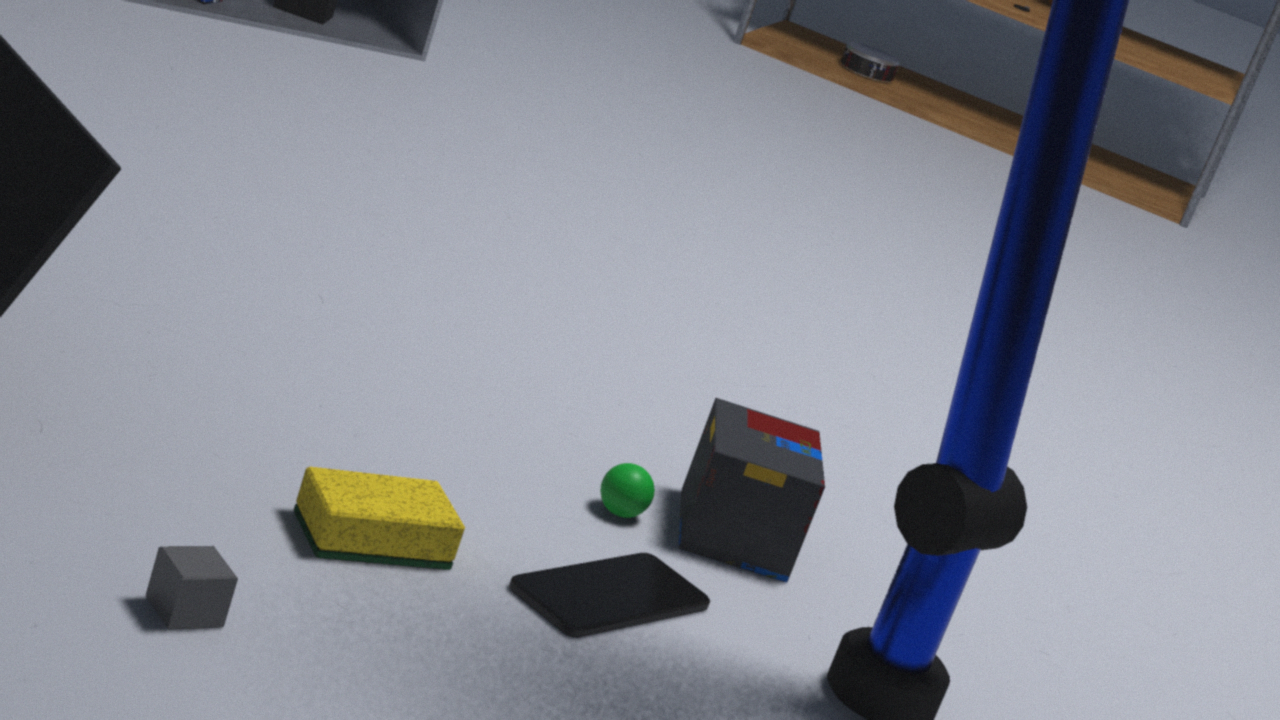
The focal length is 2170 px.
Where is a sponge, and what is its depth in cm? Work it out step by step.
Position in the image: (378, 519)
Edges: (293, 509), (464, 528)
Apparent size = √((464 − 293)² + (528 − 509)²) = 172 px
Real size ≈ 11.2 cm
Depth = focal length × real size ÷ apparent size = 2170 × 11.2 ÷ 172 = 141.3 cm
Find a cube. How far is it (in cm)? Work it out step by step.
Position in the image: (191, 587)
Edges: (147, 588), (234, 588)
Apparent size = 234 − 147 = 87 px
Real size ≈ 5.2 cm
Depth = focal length × real size ÷ apparent size = 2170 × 5.2 ÷ 87 = 129.7 cm
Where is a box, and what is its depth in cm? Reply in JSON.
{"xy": [751, 490], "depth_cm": 155.2}
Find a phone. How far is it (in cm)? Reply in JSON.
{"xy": [608, 594], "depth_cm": 145.0}
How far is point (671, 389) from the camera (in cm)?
185.7
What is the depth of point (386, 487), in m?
1.43
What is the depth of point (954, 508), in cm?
137.0
